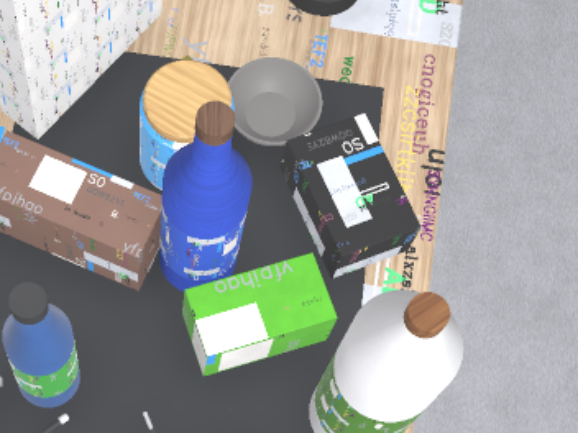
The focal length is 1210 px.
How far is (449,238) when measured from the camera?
2.089 m

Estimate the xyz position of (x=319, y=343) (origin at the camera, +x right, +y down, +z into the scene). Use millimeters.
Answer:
(29, 123, 1181)

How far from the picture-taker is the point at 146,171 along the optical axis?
3.961 ft

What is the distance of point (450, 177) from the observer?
83.98 inches

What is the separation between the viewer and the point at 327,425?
1090mm

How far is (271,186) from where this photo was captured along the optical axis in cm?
124.0

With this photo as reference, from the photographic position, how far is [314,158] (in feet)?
3.888

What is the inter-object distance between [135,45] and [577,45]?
46.98 inches

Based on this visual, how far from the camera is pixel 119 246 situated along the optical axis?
109.6 centimetres

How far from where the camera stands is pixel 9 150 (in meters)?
1.120

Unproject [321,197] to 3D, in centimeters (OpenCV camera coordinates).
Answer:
(3.0, -1.8, 117.0)

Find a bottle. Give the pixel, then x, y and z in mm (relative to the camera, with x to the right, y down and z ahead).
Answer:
(40, 348), at (-204, 108, 978)
